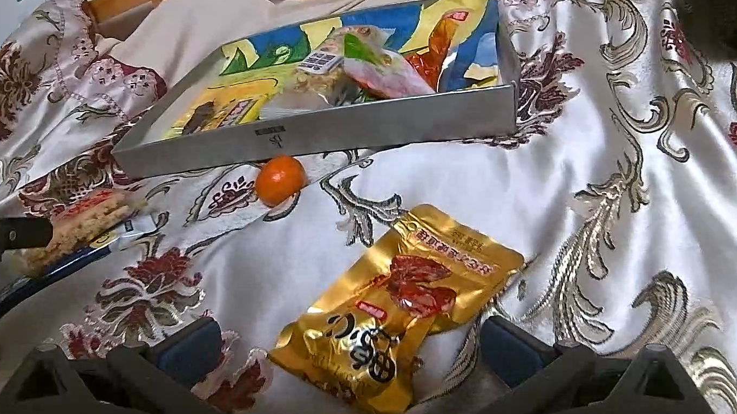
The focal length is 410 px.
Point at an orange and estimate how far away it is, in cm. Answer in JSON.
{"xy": [282, 176], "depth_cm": 24.9}
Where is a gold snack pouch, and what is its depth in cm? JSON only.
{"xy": [432, 273], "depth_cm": 17.1}
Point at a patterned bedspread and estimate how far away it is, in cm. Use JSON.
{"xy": [633, 183], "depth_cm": 18.4}
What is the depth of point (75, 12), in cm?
52.0
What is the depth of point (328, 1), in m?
0.513
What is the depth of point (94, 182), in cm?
34.6
